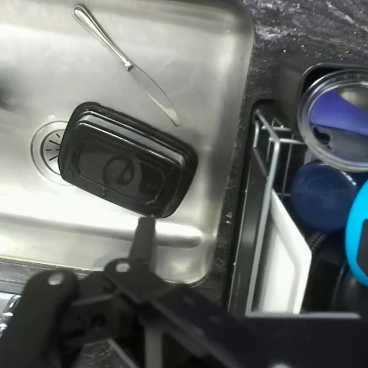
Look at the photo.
The camera sees the black container at (124, 161) at a depth of 59.3 centimeters.
Along the camera's viewing axis, the spot at (146, 168) is 59.5 centimeters out.
From where the picture was taken, the steel sink at (7, 36) is about 56.3 centimeters away.
Straight-line distance, the spot at (58, 259) to the steel sink at (7, 36): 34.5 centimeters.
The range from the camera to the knife at (127, 64) is 56.5 centimeters.
In camera coordinates, the spot at (146, 155) has a depth of 58.5 centimeters.
Between the spot at (108, 51) and the spot at (336, 146), the nearer to the camera turns out to be the spot at (336, 146).
The distance from the black container at (124, 161) to the knife at (127, 64) is 14.6 centimeters.
